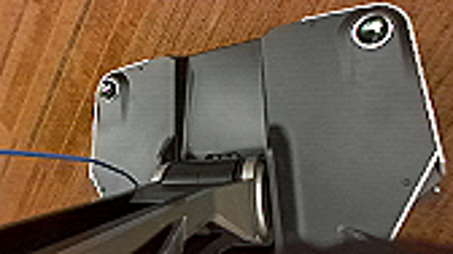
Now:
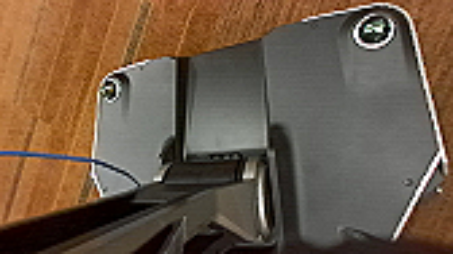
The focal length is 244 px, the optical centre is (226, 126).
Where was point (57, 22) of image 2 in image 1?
out of view
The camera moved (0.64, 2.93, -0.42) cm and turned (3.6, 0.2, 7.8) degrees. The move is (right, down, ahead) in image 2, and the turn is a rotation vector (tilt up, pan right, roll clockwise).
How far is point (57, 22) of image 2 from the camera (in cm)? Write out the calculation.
Match in image 1: out of view, so can't triangulate
Depth by eye ≈ 106.1 cm
